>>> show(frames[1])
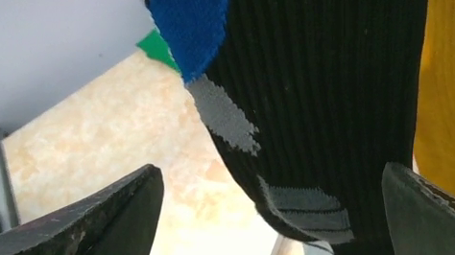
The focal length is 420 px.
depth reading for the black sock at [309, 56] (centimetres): 12.0
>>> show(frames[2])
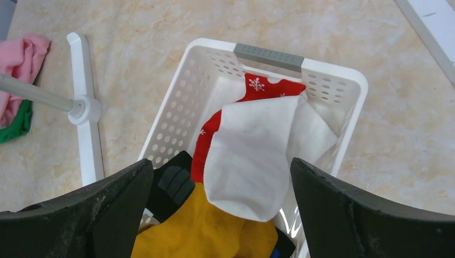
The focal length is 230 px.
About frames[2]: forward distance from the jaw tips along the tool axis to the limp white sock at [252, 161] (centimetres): 4.5
